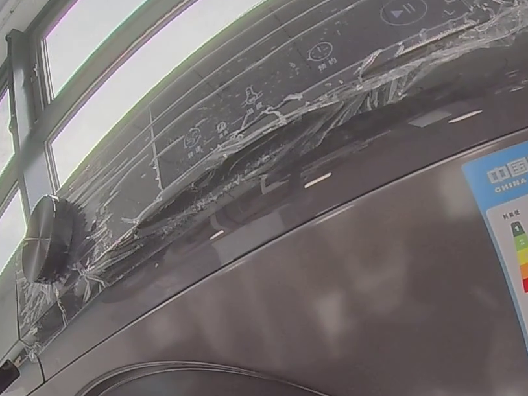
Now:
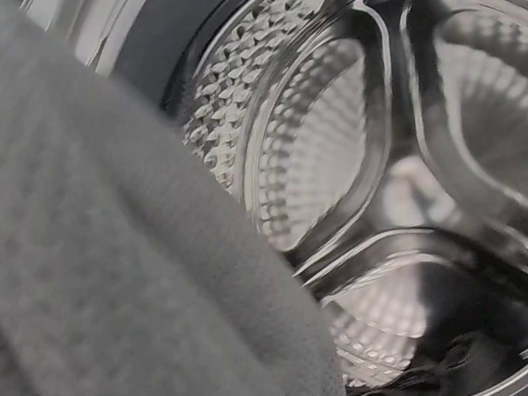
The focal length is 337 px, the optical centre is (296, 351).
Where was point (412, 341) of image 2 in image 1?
out of view
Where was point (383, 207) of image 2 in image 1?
out of view
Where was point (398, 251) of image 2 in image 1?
out of view
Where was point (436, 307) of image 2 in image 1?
out of view
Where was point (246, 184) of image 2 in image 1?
out of view
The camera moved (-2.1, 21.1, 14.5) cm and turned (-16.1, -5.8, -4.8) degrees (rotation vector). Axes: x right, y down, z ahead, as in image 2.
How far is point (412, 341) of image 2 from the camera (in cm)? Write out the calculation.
Match in image 1: out of view, so can't triangulate
Estimated depth ≈ 45.1 cm
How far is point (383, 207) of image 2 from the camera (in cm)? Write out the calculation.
Match in image 1: out of view, so can't triangulate
Estimated depth ≈ 36.9 cm
